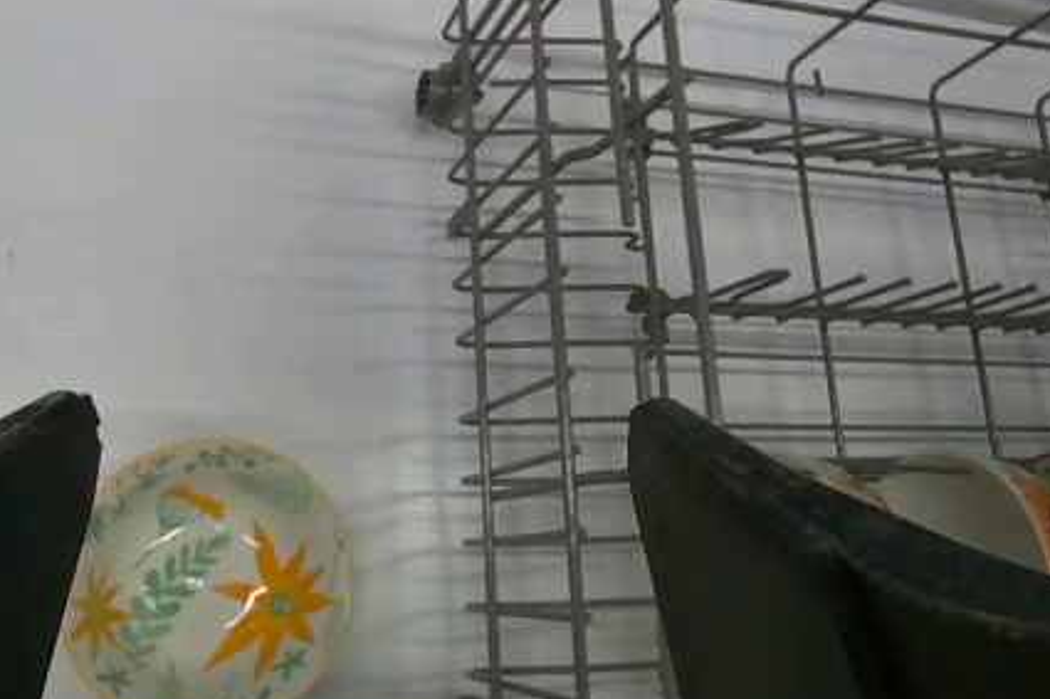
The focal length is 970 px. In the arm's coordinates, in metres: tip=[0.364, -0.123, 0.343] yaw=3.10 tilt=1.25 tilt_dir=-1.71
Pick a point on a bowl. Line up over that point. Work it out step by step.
Bowl: at (208, 603)
Spot straight below the gripper: (189, 575)
Gap right in the image: about 0.009 m
Gap up in the image: about -0.012 m
Image right, in the arm's axes = (cos(yaw), sin(yaw)) = (cos(3.10), sin(3.10)) = (-0.999, 0.042)
Image up, in the arm's axes = (-sin(yaw), cos(yaw)) = (-0.042, -0.999)
Move = gap right * image right + gap up * image up = 0.009 * (-0.999, 0.042) + (-0.012) * (-0.042, -0.999) = (-0.008, 0.012) m
Target = tip + move = (0.364, -0.123) + (-0.008, 0.012) = (0.356, -0.111) m
Distance to move = sqrt((-0.008)^2 + 0.012^2) = 0.014 m
Lined up before the move (within 0.02 m)? 0.014 < 0.02, so yes
